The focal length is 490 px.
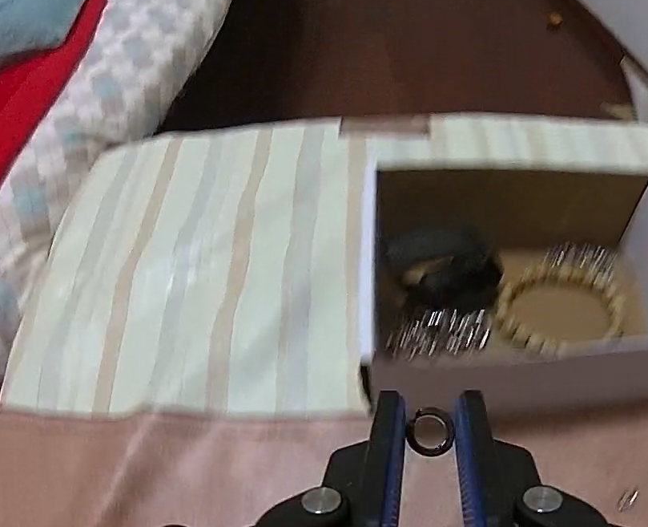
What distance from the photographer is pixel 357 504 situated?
77 mm

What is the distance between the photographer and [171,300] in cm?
30.6

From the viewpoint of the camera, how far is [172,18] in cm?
60.2

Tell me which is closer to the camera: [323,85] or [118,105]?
[118,105]

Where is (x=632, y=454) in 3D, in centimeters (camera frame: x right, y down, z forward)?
(15.8, 10.2, 20.7)

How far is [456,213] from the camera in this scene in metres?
0.282

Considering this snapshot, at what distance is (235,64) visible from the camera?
1.391 meters

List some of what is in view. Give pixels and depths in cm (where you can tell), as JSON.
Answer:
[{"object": "black band", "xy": [441, 265]}, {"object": "small dark ring", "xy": [432, 431]}, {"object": "beaded bracelet", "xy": [561, 301]}, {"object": "pink cloth", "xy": [182, 476], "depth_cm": 23.4}]

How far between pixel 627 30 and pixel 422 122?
1.268 m

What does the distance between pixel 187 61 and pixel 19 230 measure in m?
0.337

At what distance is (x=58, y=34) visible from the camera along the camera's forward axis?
0.501 metres

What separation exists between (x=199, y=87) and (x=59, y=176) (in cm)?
103.8

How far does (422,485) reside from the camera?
0.219 metres

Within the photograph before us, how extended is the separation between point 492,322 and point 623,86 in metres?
1.318

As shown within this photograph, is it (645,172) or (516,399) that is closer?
(516,399)

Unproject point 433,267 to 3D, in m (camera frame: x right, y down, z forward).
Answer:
(0.055, 0.002, 0.243)

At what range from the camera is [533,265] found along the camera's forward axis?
0.951 feet

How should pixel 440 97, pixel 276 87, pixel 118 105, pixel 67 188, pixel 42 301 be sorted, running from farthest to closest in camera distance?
pixel 276 87
pixel 440 97
pixel 118 105
pixel 67 188
pixel 42 301
